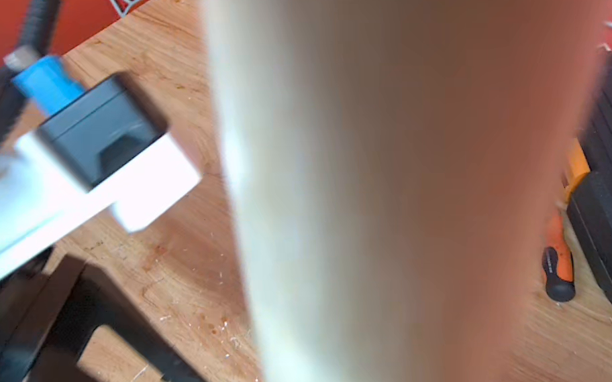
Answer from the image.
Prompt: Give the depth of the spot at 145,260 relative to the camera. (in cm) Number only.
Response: 44.3

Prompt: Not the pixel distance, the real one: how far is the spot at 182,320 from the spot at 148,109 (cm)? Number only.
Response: 27.1

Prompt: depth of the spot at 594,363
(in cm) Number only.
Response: 33.9

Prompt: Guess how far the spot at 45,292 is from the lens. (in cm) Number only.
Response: 19.3

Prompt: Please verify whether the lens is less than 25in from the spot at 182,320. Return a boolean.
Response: True

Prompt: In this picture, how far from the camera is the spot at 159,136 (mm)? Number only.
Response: 170

